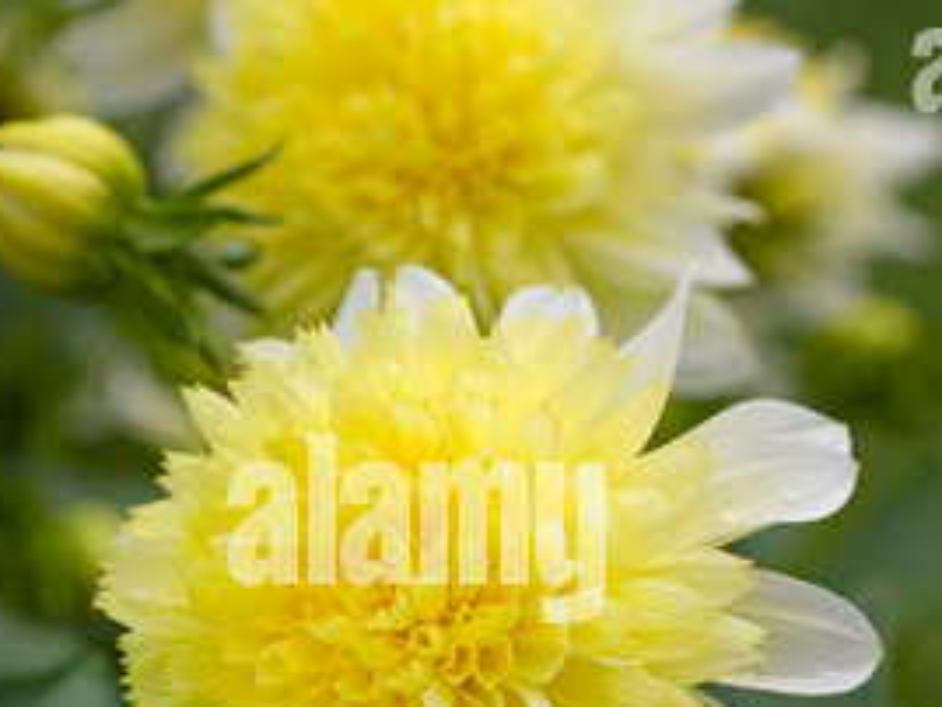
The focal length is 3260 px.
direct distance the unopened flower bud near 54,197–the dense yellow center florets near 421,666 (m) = 0.111
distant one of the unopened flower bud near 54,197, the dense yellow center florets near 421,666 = unopened flower bud
